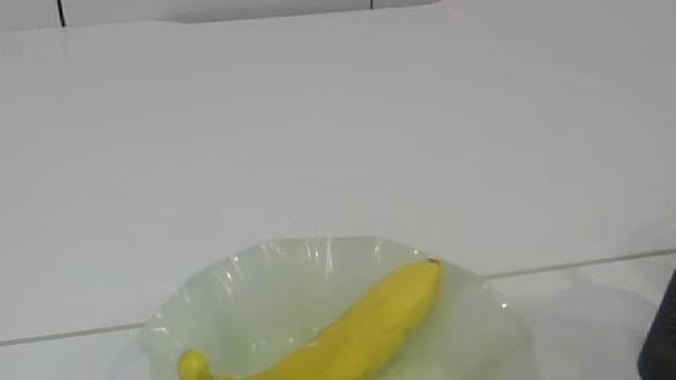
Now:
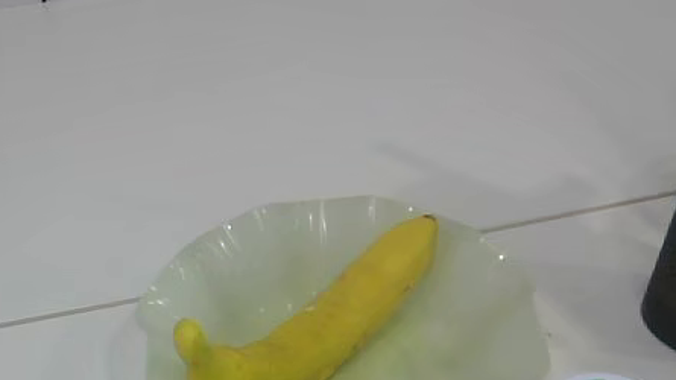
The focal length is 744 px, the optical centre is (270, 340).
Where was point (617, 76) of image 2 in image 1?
[621, 134]
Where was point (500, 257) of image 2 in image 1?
[503, 306]
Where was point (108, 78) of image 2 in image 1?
[123, 105]
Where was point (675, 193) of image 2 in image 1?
[674, 252]
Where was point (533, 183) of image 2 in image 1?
[536, 233]
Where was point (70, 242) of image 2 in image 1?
[77, 264]
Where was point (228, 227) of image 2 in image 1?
[236, 259]
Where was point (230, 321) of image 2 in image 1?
[232, 352]
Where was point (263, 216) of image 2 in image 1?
[271, 251]
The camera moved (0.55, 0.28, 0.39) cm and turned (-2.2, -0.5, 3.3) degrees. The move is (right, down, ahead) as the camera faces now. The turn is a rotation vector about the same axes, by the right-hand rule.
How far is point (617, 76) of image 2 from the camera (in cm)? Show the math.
In image 1: (621, 134)
Lens distortion: small
Without the rotation = (621, 134) rotated by (2.2, 0.5, -3.3) degrees = (620, 81)
Parallax in y = 81 - 76 = 5 px, too small to triangulate
Depth by eye ≈ 69.3 cm
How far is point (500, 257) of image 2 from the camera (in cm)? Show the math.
In image 1: (503, 306)
Lens distortion: small
Without the rotation = (503, 306) rotated by (2.2, 0.5, -3.3) degrees = (508, 264)
Parallax in x = 508 - 500 = 8 px, too small to triangulate
Depth by eye ≈ 42.7 cm
